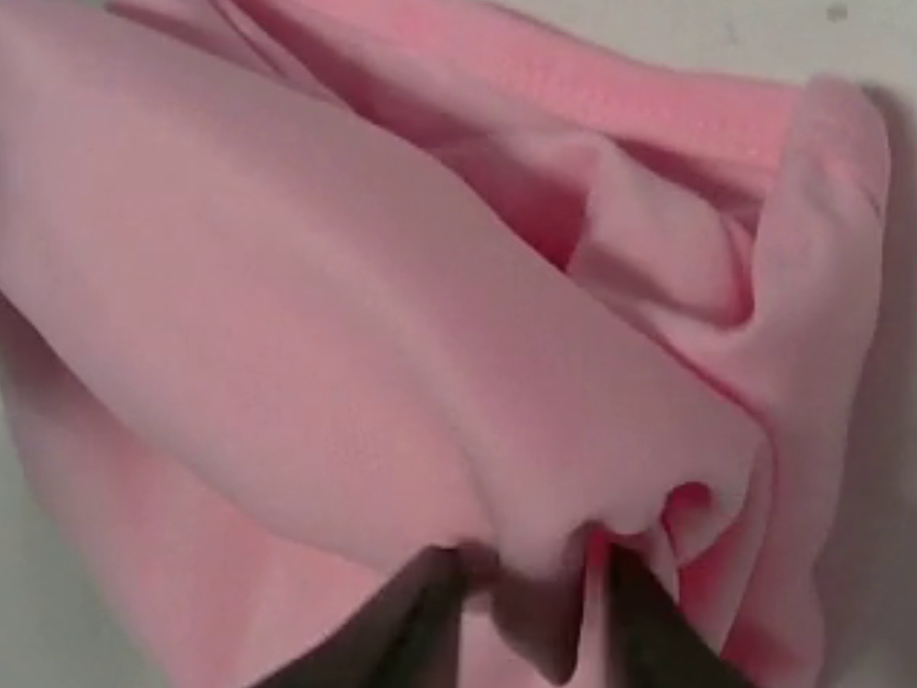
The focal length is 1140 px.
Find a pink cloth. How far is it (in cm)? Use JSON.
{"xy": [364, 268], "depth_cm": 16.0}
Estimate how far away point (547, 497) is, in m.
0.140
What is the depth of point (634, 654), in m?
0.106
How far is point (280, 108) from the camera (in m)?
0.185
